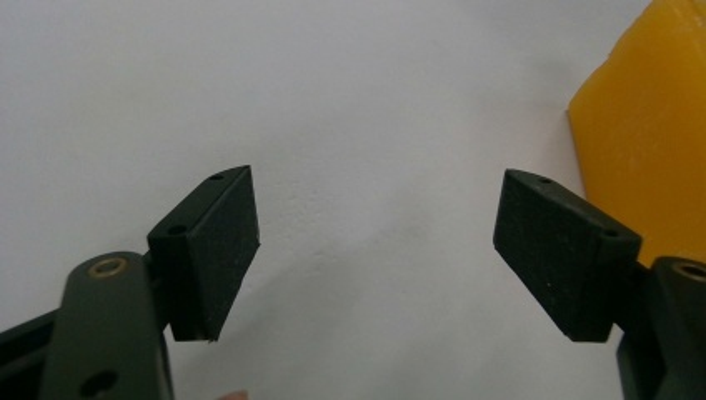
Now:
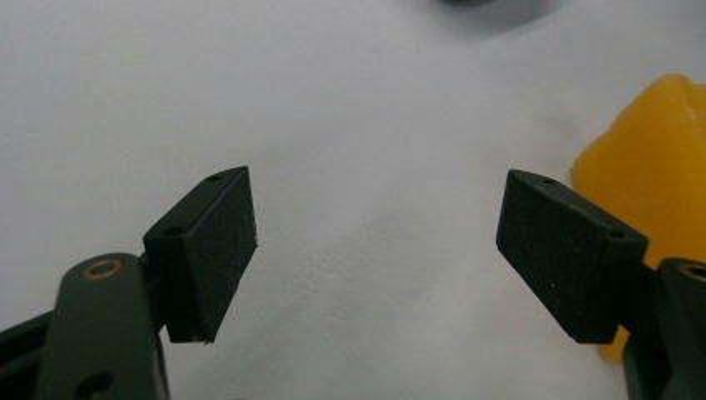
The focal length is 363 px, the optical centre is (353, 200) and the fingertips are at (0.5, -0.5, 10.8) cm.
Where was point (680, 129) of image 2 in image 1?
[687, 38]
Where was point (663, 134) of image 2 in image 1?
[668, 47]
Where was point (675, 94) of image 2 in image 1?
[679, 4]
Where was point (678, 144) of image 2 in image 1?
[686, 53]
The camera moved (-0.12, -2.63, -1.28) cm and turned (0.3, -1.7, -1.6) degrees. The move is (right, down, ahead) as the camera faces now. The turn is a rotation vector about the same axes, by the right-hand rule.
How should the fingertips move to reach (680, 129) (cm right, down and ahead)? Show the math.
Same point in image 1: (687, 38)
Lens distortion: small
With the camera's turn undone = (687, 38) rotated by (-0.3, 1.7, 1.6) degrees = (711, 45)
Shift in y = 45 − 129 = -84 px
Pixels from centre = 45 − 200 = -155 px
Depth = (focal length × move down − pixels from centre × move ahead) ÷ shift = (363 × (-2.63) − (-155) × (-1.28)) ÷ (-84) = (-954.69 − 198.4) ÷ (-84) = -1153.09 ÷ (-84) = 13.7 cm
Right of the camera ≈ 12.5 cm
Down from the camera ≈ -2.7 cm
Offset = (right, down, depth) − fingertips = (12.5, -2.7, 13.7) − (0.5, -0.5, 10.8) = (12.0, -2.2, 2.9) cm
Between the fingers? no
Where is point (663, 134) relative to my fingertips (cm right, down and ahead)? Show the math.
Same point in image 1: (668, 47)
Lens distortion: small
With the camera's turn undone = (668, 47) rotated by (-0.3, 1.7, 1.6) degrees = (691, 54)
Shift in y = 54 − 134 = -80 px
Pixels from centre = 54 − 200 = -146 px
Depth = (focal length × move down − pixels from centre × move ahead) ÷ shift = (363 × (-2.63) − (-146) × (-1.28)) ÷ (-80) = (-954.69 − 186.88) ÷ (-80) = -1141.57 ÷ (-80) = 14.3 cm
Right of the camera ≈ 12.4 cm
Down from the camera ≈ -2.6 cm
Offset = (right, down, depth) − fingertips = (12.4, -2.6, 14.3) − (0.5, -0.5, 10.8) = (11.9, -2.1, 3.5) cm
Between the fingers? no
